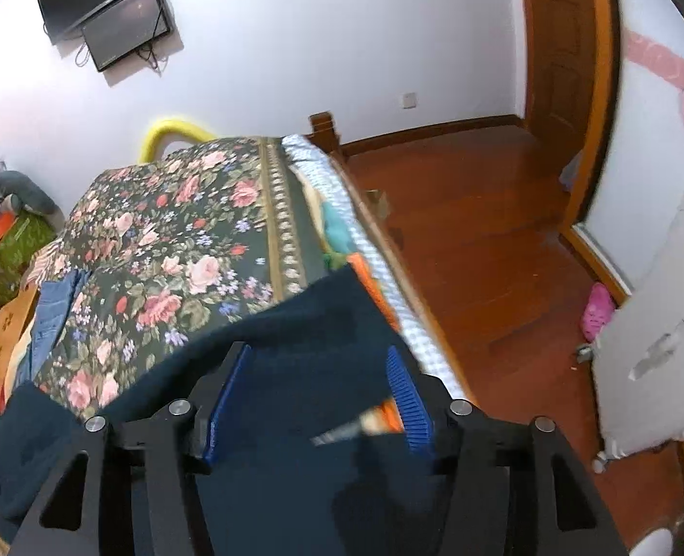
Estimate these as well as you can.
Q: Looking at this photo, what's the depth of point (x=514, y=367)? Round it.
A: Around 73 centimeters
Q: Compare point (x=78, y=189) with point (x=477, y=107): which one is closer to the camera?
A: Point (x=78, y=189)
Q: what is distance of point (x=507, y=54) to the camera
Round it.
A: Around 126 centimeters
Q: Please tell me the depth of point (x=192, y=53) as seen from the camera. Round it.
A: Around 93 centimeters
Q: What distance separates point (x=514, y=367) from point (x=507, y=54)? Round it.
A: Around 182 centimeters
